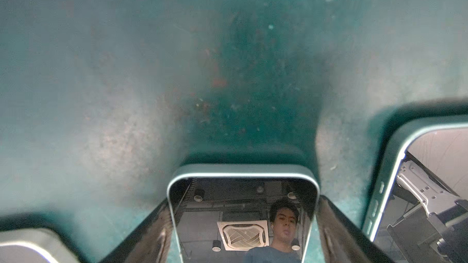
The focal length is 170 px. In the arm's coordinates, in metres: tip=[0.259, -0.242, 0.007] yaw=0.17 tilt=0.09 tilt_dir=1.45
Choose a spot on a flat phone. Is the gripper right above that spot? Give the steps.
Flat phone: at (242, 227)
Going straight down, the gripper lands at: (242, 209)
Error right in the image ≈ 0.000 m
Error up in the image ≈ -0.005 m
Image right, in the arm's axes = (cos(yaw), sin(yaw)) = (cos(0.17), sin(0.17)) = (0.986, 0.169)
Image up, in the arm's axes = (-sin(yaw), cos(yaw)) = (-0.169, 0.986)
Move = error right × image right + error up × image up = 0.000 × (0.986, 0.169) + (-0.005) × (-0.169, 0.986) = (0.001, -0.005) m
Goal = tip + move = (0.259, -0.242) + (0.001, -0.005) = (0.260, -0.247) m
Distance to move = √(0.001² + (-0.005)²) = 0.005 m
Lined up (within 0.02 m)? 0.005 < 0.02, so yes
